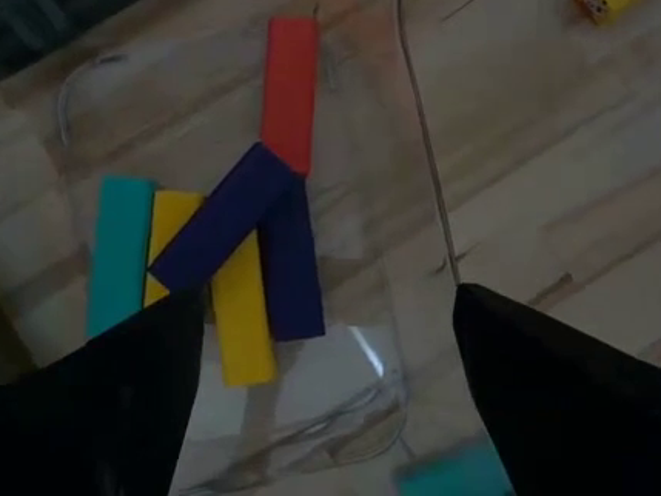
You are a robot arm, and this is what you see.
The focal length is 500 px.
Checking alignment with the blue block at (199, 250): does the arm go left or right?
Left.

How far must the end effector travel sideways and vertically to aim directly at the red block at (295, 33)?
Left 10 mm; up 60 mm.

How far does the red block at (295, 33) lie from the point of view of this shot?
About 240 mm.

Along the line the hand is pointing, how far ahead of the fingertips does the blue block at (199, 250) lie?
About 107 mm.

